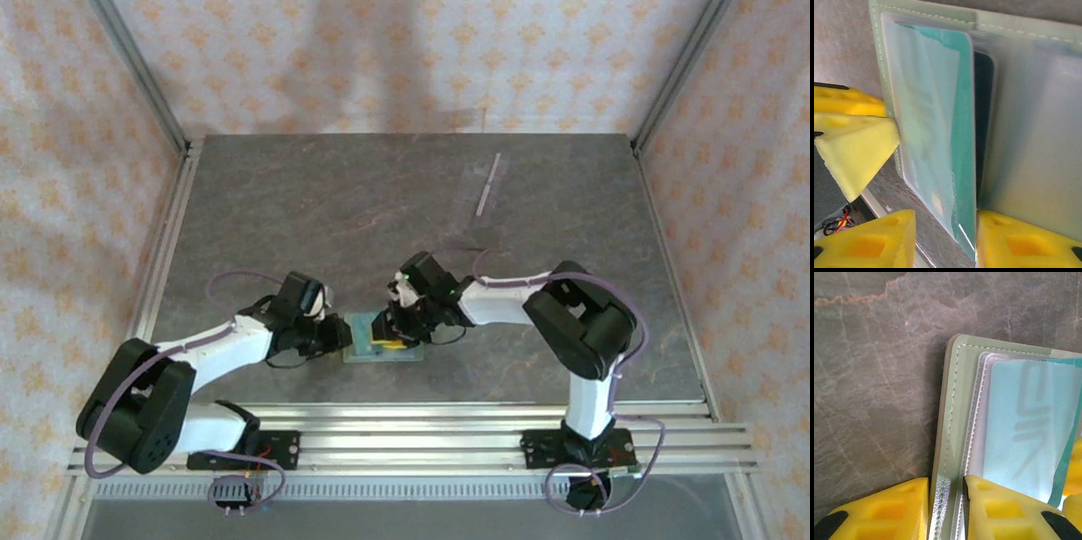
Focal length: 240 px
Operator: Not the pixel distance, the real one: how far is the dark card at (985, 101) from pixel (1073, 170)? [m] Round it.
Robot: 0.03
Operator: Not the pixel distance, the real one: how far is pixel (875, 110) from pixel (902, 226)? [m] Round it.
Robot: 0.08
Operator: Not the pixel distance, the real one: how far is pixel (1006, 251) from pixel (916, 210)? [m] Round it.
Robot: 0.12
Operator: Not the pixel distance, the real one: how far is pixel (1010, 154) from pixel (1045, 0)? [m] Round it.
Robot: 0.05
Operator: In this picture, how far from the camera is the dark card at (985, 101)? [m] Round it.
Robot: 0.08
